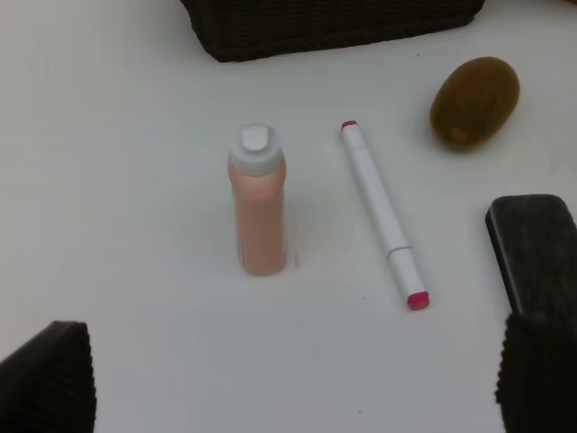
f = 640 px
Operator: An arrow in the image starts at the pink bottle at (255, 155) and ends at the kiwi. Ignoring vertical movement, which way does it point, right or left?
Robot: right
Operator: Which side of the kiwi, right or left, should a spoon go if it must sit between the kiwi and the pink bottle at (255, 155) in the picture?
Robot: left
